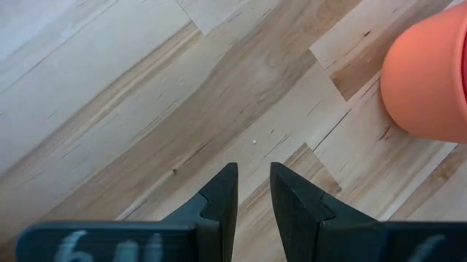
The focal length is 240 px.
**I want to know the distance between the gripper fingertips and the orange cup at [422, 76].**
3.9 inches.

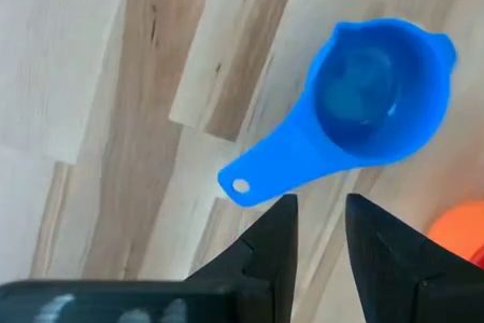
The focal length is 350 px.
**I want to know the distance between the gripper fingertips and the blue measuring cup at [364, 118].**
4.9 inches.

